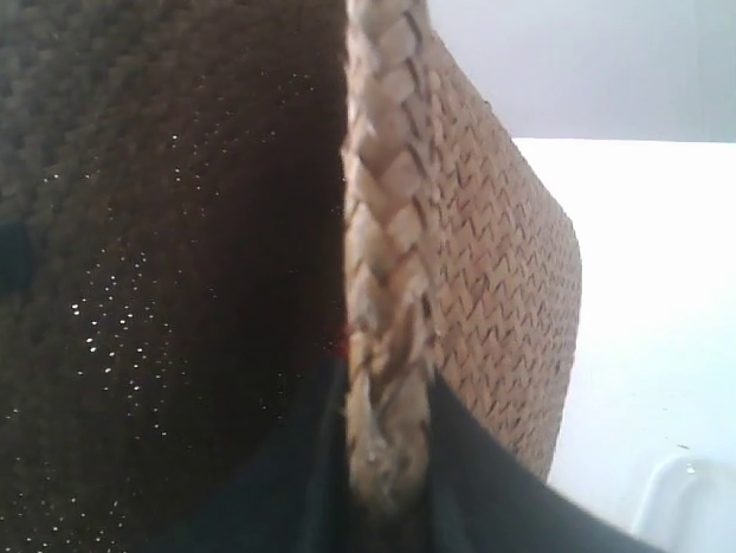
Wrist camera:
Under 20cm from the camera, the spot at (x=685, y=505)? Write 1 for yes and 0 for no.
0
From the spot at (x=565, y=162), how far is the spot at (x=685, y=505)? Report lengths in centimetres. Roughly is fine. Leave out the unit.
30
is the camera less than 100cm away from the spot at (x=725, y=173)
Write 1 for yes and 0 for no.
1
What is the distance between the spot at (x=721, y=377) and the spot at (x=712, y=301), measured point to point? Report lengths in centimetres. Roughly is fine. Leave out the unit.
6
